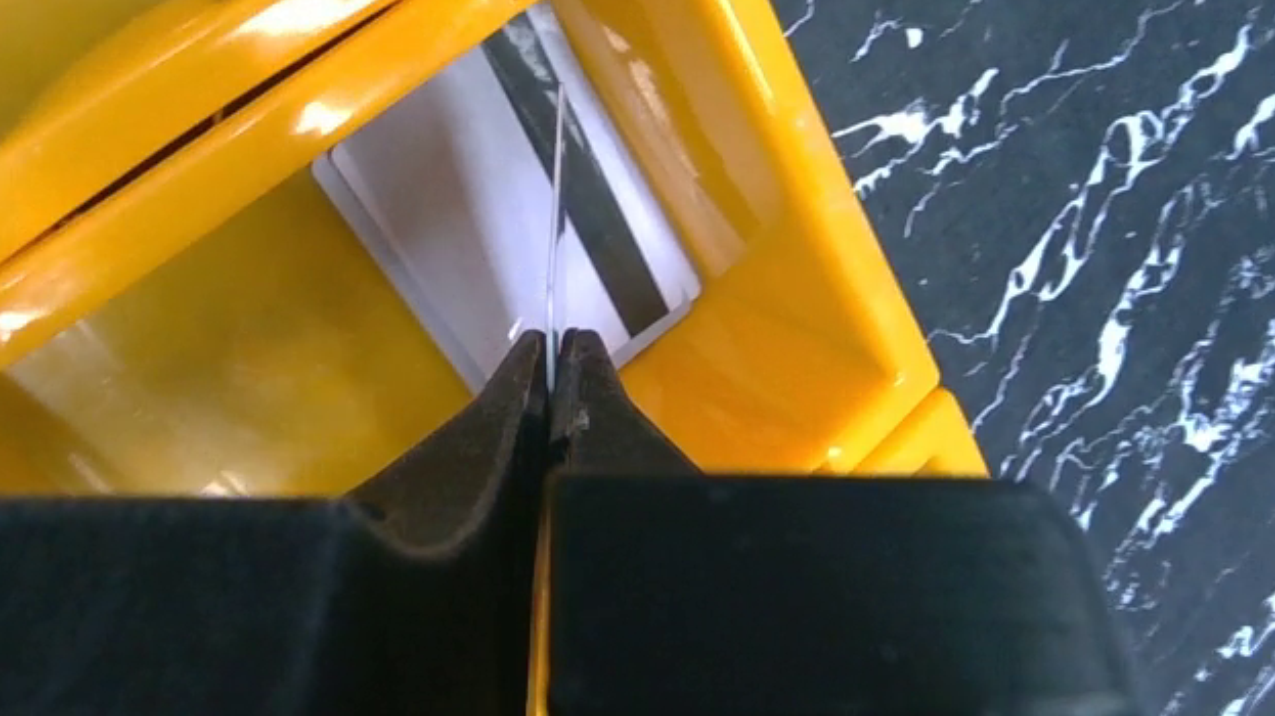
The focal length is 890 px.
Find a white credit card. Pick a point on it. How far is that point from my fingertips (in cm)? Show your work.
Where the fingertips would meet: pixel (554, 347), depth ≈ 14.9 cm
White credit card: pixel (434, 181), depth ≈ 20.0 cm
Forward = object depth - fingertip depth = 20.0 - 14.9 = 5.1 cm
Right of the fingertips ≈ -3.0 cm
Down from the fingertips ≈ -3.1 cm
Total distance = √(forward² + right² + down²) = √(5.1² + (-3.0)² + (-3.1)²) = 6.7 cm
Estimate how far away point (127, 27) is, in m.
0.170
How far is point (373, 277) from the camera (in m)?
0.201
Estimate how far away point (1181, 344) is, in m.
0.346
